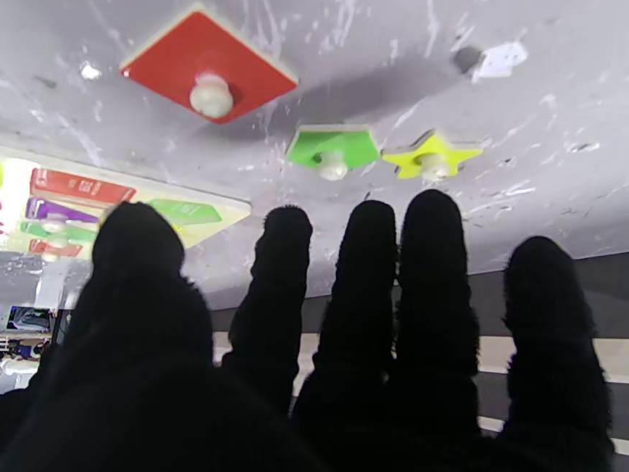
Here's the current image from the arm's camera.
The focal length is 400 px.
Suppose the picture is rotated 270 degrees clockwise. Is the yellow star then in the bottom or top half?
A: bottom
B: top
B

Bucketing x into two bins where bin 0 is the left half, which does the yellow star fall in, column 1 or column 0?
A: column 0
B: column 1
B

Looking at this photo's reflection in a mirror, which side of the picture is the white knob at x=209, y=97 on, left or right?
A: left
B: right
B

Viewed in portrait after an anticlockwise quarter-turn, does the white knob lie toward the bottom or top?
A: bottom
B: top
A

